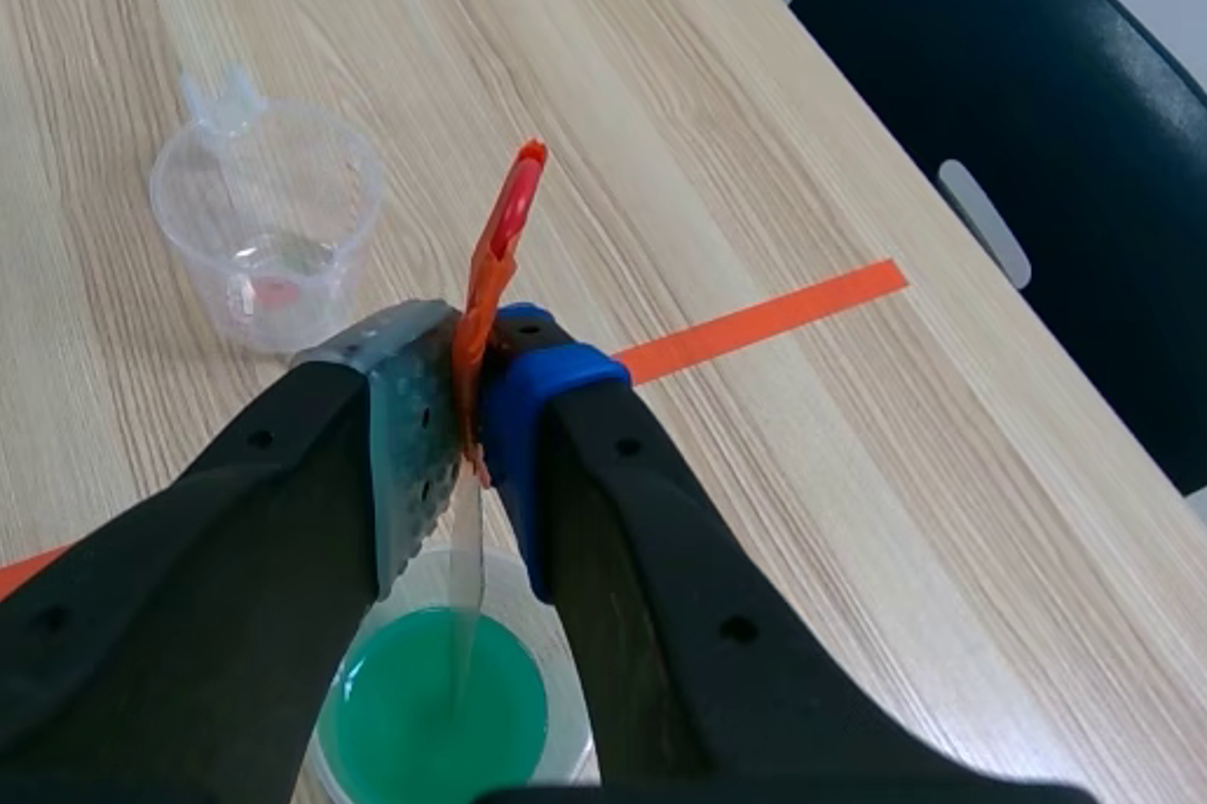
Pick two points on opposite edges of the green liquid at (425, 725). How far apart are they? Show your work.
Real size ≈ 8.2 cm
Endpoints: (345, 791), (524, 647)
Size in pixels = √((524 − 345)² + (791 − 647)²) = 230 px
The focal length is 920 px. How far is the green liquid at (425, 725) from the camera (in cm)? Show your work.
Distance from the camera = focal length × real size / size in pixels = 920 × 8.2 / 230 = 32.8 cm
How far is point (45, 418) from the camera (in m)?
0.399
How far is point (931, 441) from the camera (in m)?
0.469
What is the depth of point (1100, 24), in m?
0.569
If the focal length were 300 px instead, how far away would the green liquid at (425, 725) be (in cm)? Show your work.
Distance from the camera = focal length × real size / size in pixels = 300 × 8.2 / 230 = 10.7 cm
